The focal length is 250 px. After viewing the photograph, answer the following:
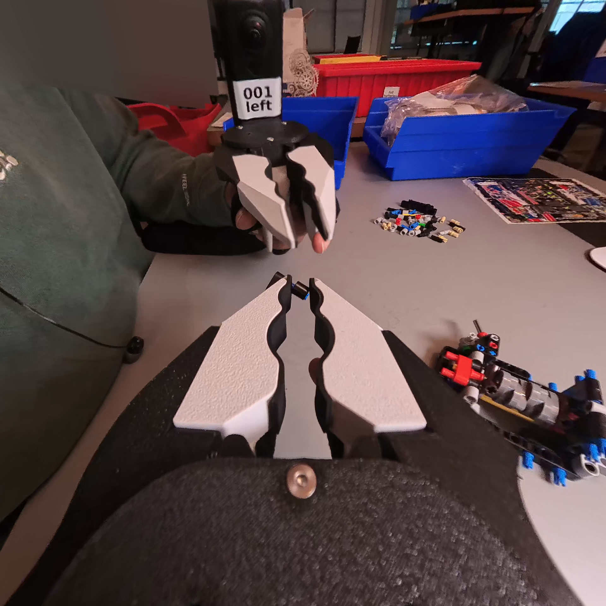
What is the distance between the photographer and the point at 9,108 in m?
0.182

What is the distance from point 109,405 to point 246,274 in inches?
6.91

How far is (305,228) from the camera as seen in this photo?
22.1 cm

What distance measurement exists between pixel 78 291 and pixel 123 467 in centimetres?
21.0

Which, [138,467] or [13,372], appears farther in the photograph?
[13,372]

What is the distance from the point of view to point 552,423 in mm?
155

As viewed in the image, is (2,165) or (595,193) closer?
(2,165)

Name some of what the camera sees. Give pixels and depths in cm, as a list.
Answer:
- printed sheet [537,200]: 41.2 cm
- grey table [442,295]: 26.7 cm

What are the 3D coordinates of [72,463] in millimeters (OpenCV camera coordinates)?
(-152, 105, 167)

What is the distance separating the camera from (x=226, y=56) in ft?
0.607

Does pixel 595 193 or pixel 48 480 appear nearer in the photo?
pixel 48 480

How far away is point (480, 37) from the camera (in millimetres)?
2656

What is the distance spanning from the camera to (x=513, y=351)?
21.7 centimetres

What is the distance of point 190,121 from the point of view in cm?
75.0

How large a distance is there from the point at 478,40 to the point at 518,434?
369.7 centimetres

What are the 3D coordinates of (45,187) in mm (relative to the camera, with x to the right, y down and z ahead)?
(-196, -88, 193)

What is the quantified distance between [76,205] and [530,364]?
403mm

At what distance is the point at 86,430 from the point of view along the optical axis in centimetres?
18.2
